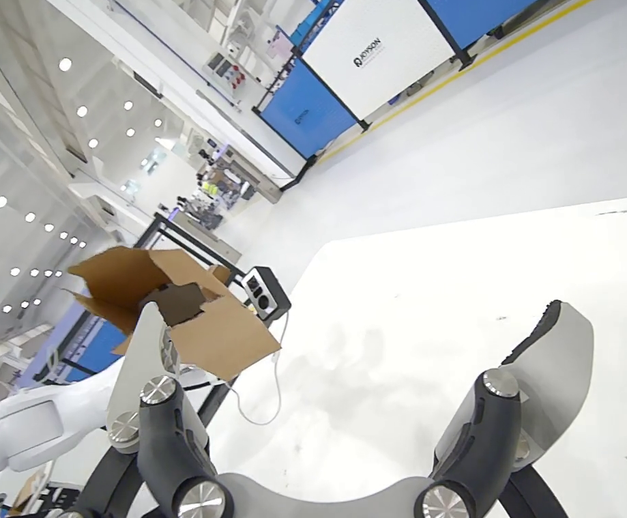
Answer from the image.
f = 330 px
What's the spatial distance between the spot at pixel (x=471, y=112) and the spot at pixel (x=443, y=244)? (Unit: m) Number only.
2.122
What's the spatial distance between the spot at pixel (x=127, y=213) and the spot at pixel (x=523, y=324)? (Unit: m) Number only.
6.026
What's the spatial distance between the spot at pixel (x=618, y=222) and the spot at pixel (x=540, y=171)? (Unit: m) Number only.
1.307
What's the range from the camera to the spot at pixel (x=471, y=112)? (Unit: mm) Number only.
2178
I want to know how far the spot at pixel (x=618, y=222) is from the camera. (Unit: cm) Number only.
28.5
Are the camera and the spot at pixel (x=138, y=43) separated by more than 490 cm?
no
